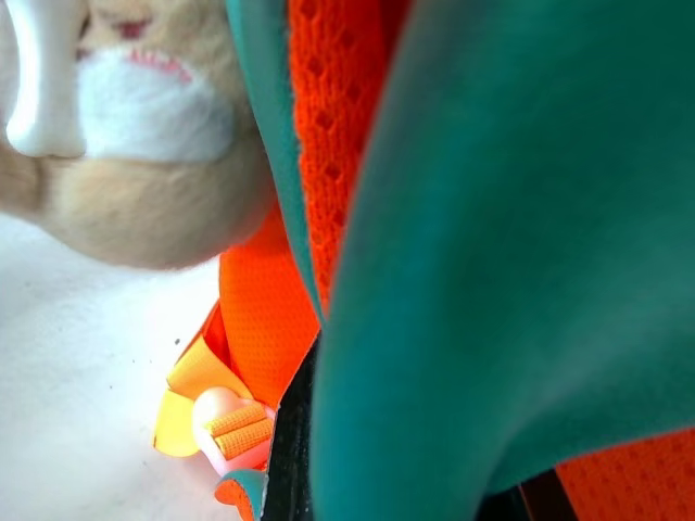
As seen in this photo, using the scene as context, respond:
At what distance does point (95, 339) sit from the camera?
0.921 feet

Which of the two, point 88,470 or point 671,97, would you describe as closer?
point 671,97

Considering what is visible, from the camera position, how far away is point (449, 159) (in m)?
0.049

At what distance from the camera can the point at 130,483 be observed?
219 mm

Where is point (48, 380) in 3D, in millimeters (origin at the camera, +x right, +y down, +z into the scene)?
(-180, 74, 260)

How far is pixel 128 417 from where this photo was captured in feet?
0.800

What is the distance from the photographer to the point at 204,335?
16.0 centimetres

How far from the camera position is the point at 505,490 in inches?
2.38

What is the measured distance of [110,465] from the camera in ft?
0.741

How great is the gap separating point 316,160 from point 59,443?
0.258 m

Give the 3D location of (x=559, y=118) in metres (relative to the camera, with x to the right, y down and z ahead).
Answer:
(0.024, -0.015, 0.046)

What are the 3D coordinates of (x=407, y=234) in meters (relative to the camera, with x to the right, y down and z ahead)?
(0.008, -0.003, 0.051)

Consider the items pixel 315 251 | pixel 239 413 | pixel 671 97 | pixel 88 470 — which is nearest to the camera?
pixel 671 97

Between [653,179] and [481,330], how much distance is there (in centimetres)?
2.7

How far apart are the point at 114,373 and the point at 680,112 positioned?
0.293 m

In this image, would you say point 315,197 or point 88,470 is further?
point 88,470

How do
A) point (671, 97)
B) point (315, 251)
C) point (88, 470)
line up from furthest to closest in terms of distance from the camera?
point (88, 470), point (315, 251), point (671, 97)

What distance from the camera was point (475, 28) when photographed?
47mm

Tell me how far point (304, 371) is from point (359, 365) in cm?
2.1

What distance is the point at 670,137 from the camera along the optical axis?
1.84 inches

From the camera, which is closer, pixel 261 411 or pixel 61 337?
pixel 261 411

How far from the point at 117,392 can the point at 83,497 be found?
0.189 ft

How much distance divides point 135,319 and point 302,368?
25.8 cm
